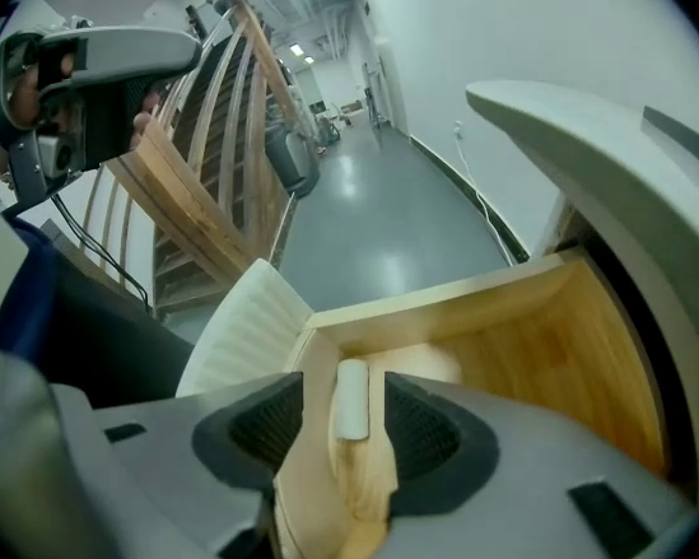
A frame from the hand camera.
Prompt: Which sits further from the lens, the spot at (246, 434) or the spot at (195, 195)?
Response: The spot at (195, 195)

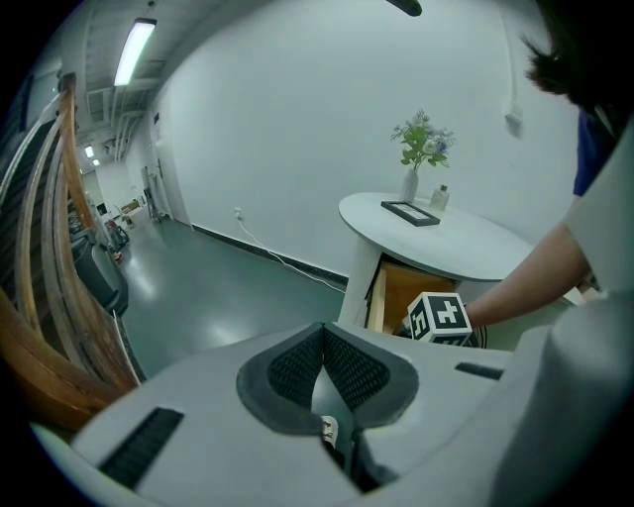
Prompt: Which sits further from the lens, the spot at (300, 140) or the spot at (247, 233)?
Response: The spot at (247, 233)

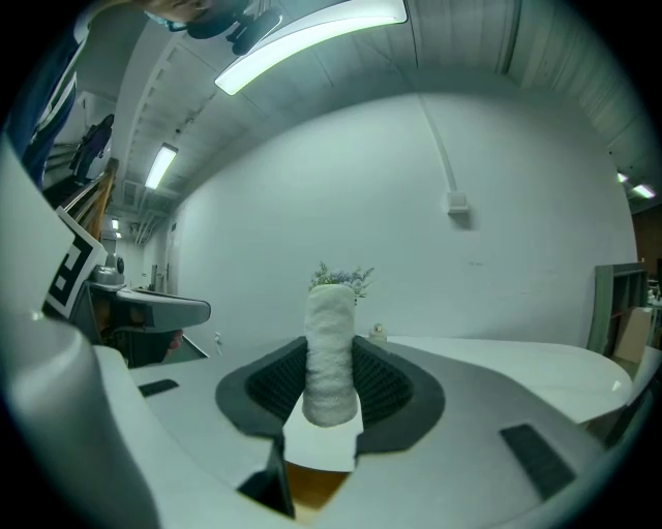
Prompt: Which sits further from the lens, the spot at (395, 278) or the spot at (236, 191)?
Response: The spot at (236, 191)

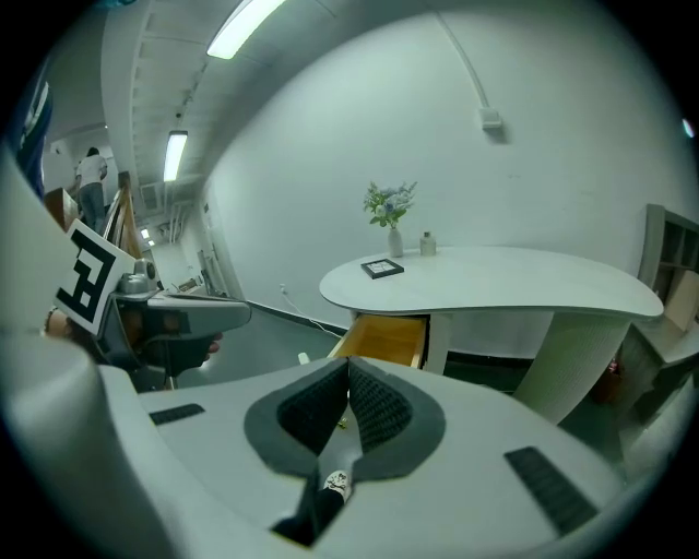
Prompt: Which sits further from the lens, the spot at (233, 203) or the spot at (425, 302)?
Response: The spot at (233, 203)

